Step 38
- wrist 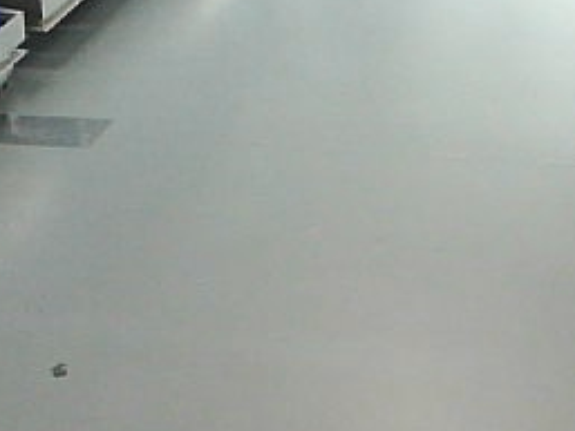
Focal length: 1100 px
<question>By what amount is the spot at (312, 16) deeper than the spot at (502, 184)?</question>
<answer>0.82 m.</answer>
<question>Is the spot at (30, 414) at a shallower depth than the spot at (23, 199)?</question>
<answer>Yes.</answer>
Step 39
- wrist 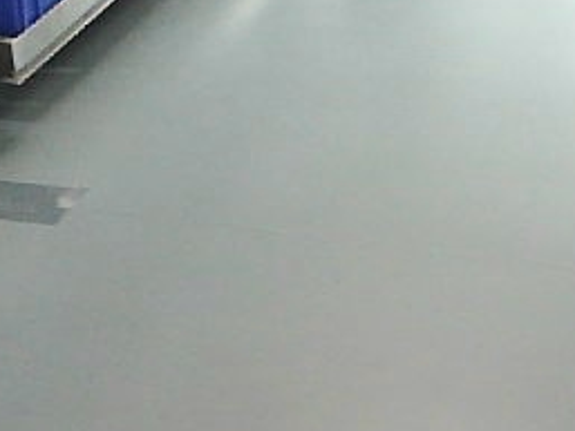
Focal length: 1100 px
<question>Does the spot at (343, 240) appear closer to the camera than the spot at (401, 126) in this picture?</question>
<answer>Yes.</answer>
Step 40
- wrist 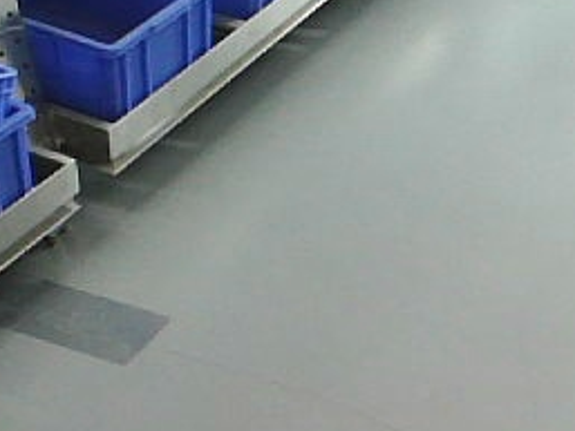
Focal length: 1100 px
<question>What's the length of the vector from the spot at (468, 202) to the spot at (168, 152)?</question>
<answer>0.69 m.</answer>
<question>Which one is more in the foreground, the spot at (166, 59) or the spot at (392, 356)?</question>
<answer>The spot at (392, 356).</answer>
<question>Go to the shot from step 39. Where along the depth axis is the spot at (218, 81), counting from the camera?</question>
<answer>2.60 m.</answer>
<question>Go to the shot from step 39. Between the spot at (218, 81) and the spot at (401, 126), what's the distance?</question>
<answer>0.52 m.</answer>
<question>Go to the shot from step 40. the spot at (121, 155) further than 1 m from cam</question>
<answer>Yes.</answer>
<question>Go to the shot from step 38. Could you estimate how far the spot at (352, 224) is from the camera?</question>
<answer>2.03 m.</answer>
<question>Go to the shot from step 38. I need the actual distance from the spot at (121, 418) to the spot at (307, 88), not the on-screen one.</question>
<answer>1.09 m.</answer>
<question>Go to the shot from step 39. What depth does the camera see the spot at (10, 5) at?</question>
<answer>2.38 m.</answer>
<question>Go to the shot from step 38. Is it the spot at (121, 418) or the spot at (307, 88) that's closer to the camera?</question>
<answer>The spot at (121, 418).</answer>
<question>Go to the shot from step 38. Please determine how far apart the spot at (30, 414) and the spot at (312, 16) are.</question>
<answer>1.50 m.</answer>
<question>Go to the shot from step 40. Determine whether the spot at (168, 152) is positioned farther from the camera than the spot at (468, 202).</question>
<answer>Yes.</answer>
